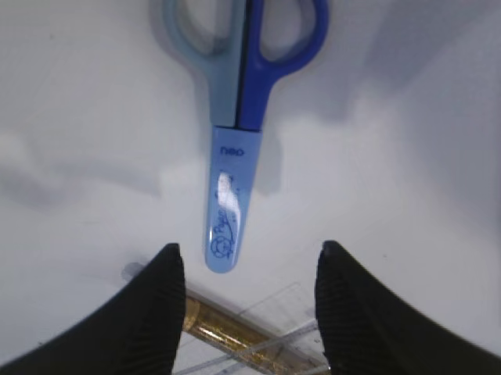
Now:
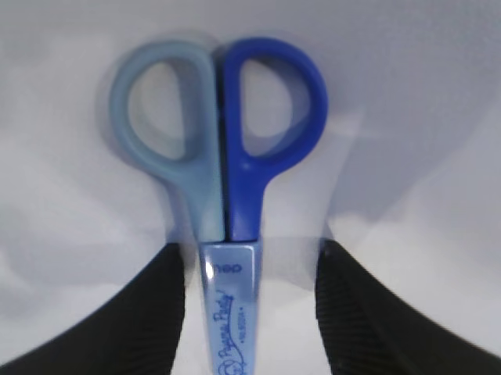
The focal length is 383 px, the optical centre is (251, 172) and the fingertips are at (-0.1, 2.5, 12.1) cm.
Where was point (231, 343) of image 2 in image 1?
[225, 220]
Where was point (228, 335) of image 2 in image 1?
[223, 213]
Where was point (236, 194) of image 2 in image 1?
[247, 89]
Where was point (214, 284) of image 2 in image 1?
[220, 164]
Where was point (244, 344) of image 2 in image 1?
[235, 223]
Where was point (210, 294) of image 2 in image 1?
[215, 172]
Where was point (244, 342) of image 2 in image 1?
[236, 221]
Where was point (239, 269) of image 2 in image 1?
[242, 153]
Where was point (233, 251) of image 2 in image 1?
[239, 137]
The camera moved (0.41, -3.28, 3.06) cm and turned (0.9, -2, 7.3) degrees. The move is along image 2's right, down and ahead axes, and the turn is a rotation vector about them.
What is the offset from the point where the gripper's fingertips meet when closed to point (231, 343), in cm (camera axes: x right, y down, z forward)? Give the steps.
Match in image 1: (225, 220)
Lens distortion: small
Without the rotation = (225, 220) rotated by (-0.9, 2, -7.3) degrees = (245, 228)
Shift in y = 228 - 343 = -115 px
Pixels from centre = 228 - 172 = 56 px
Depth = (focal length * move down - pixels from centre * move ahead) / shift = (383 * (-3.28) - 56 * 3.06) / (-115) = (-1256.24 - 171.36) / (-115) = -1427.6 / (-115) = 12.4 cm
Right of the camera = (x - centre x) * depth / focal length = (231 - 251) * 12.4 / 383 = -0.6 cm
Down from the camera = (y - centre y) * depth / focal length = (343 - 172) * 12.4 / 383 = 5.5 cm
Offset = (right, down, depth) - fingertips = (-0.6, 5.5, 12.4) - (-0.1, 2.5, 12.1) = (-0.5, 3.0, 0.3) cm
Would closing now pinch that exact spot? no
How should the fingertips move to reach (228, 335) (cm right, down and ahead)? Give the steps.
Match in image 1: (223, 213)
Lens distortion: small
Without the rotation = (223, 213) rotated by (-0.9, 2, -7.3) degrees = (242, 221)
Shift in y = 221 - 335 = -114 px
Pixels from centre = 221 - 172 = 49 px
Depth = (focal length * move down - pixels from centre * move ahead) / shift = (383 * (-3.28) - 49 * 3.06) / (-114) = (-1256.24 - 149.94) / (-114) = -1406.18 / (-114) = 12.3 cm
Right of the camera = (x - centre x) * depth / focal length = (228 - 251) * 12.3 / 383 = -0.7 cm
Down from the camera = (y - centre y) * depth / focal length = (335 - 172) * 12.3 / 383 = 5.2 cm
Offset = (right, down, depth) - fingertips = (-0.7, 5.2, 12.3) - (-0.1, 2.5, 12.1) = (-0.6, 2.7, 0.2) cm
Would closing now pinch that exact spot? no
